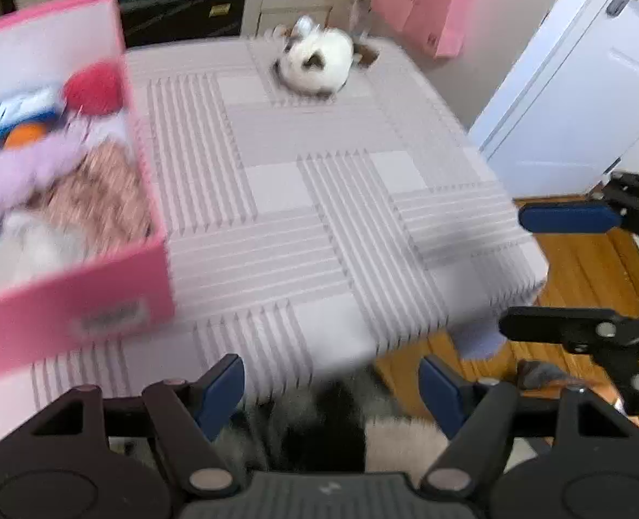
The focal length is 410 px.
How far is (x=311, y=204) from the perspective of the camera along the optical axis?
0.35 meters

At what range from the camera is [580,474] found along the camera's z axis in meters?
0.05

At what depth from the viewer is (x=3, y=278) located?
211 mm

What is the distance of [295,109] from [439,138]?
0.17 meters

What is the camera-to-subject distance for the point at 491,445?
0.224ft

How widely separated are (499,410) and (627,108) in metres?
1.47

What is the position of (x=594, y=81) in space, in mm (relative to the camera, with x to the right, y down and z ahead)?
(758, -500, 849)

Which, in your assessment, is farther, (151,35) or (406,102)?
(151,35)

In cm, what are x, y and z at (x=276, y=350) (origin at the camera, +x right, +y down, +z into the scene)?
(-3.1, 6.4, 28.1)

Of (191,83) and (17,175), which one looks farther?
(191,83)

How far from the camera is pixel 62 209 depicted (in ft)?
0.79

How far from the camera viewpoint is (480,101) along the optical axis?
895 millimetres

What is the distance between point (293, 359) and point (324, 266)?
81 mm

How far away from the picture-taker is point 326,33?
37.8 centimetres

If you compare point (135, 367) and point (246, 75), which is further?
point (246, 75)

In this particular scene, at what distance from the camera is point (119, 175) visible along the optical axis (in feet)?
0.85

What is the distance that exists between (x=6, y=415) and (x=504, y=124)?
113.5cm

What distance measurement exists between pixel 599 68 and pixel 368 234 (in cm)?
97.2

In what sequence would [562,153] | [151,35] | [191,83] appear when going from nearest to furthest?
[191,83] < [151,35] < [562,153]

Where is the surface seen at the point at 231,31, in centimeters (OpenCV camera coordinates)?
(-22.0, -56.2, 87.1)

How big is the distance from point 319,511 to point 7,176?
0.29m

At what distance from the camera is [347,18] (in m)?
1.15

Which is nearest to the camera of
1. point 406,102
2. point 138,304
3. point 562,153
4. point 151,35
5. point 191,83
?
point 138,304
